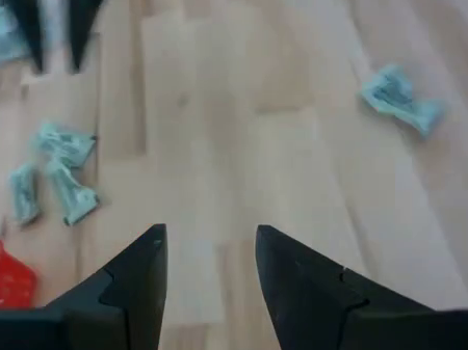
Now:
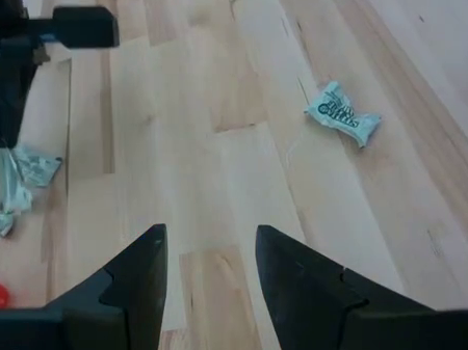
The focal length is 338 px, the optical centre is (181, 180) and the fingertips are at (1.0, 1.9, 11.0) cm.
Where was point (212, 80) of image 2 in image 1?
[253, 58]
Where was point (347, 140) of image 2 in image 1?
[405, 128]
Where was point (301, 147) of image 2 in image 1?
[352, 135]
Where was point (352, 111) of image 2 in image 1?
[411, 97]
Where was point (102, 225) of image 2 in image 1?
[134, 210]
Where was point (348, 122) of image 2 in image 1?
[408, 108]
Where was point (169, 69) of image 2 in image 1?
[205, 44]
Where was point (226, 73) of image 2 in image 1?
[268, 50]
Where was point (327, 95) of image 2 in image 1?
[383, 78]
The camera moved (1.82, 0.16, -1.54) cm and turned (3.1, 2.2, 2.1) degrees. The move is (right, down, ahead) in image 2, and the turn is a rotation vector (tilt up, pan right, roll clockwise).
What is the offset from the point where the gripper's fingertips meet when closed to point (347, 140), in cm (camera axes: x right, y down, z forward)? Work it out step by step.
Same point in image 1: (405, 128)
Lens distortion: small
Without the rotation = (405, 128) rotated by (-3.1, -2.2, -2.1) degrees = (384, 140)
Disparity in x = 384 - 347 = 37 px
Pixels from centre = 384 - 181 = 203 px
Depth = (focal length · move right - pixels from centre · move ahead) / disparity = (338 · 1.82 - 203 · (-1.54)) / 37 = (615.16 - (-312.62)) / 37 = 927.78 / 37 = 25.1 cm
Right of the camera = (x - centre x) · depth / focal length = (347 - 181) · 25.1 / 338 = 12.3 cm
Down from the camera = (y - centre y) · depth / focal length = (140 - 180) · 25.1 / 338 = -3.0 cm
From the fingertips = (right, down, depth) - fingertips = (12.3, -3.0, 25.1) - (1.0, 1.9, 11.0) = (11.3, -4.9, 14.1) cm
Between the fingers? no
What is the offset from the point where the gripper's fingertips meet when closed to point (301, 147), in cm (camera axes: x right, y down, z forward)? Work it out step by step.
Same point in image 1: (352, 135)
Lens distortion: small
Without the rotation = (352, 135) rotated by (-3.1, -2.2, -2.1) degrees = (334, 148)
Disparity in x = 334 - 301 = 33 px
Pixels from centre = 334 - 181 = 153 px
Depth = (focal length · move right - pixels from centre · move ahead) / disparity = (338 · 1.82 - 153 · (-1.54)) / 33 = (615.16 - (-235.62)) / 33 = 850.78 / 33 = 25.8 cm
Right of the camera = (x - centre x) · depth / focal length = (301 - 181) · 25.8 / 338 = 9.2 cm
Down from the camera = (y - centre y) · depth / focal length = (147 - 180) · 25.8 / 338 = -2.5 cm
From the fingertips = (right, down, depth) - fingertips = (9.2, -2.5, 25.8) - (1.0, 1.9, 11.0) = (8.2, -4.4, 14.8) cm
Between the fingers? no
